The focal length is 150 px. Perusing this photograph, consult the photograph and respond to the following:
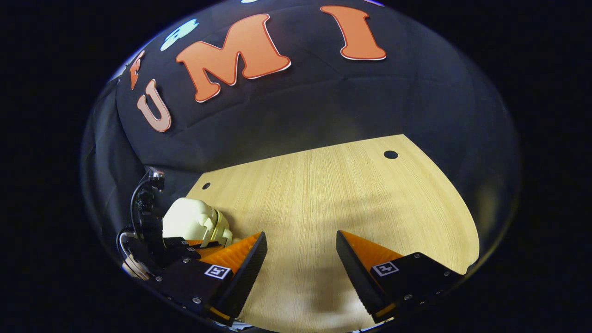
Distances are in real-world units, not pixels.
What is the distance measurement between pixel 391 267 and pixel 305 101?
506mm

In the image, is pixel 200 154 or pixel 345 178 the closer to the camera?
pixel 345 178

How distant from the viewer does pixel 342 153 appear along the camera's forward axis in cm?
56.4

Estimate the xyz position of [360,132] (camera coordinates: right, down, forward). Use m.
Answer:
(0.253, -0.174, 0.536)

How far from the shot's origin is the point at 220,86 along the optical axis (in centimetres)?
37.5

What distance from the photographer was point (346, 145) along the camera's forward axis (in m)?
0.592

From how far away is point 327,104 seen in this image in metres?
0.449

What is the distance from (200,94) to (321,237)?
639 mm

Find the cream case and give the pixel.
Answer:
(192, 220)

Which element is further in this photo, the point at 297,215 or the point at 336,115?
the point at 336,115

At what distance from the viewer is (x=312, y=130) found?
538mm

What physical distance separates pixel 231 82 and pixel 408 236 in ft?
2.264

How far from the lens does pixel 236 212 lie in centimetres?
47.0

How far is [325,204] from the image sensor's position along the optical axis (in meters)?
0.400

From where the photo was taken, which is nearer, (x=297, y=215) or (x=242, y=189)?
(x=297, y=215)

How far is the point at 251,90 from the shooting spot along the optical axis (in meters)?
0.402

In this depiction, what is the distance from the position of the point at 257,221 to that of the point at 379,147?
0.533 meters

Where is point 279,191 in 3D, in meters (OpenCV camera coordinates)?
(-0.057, 0.078, 0.501)
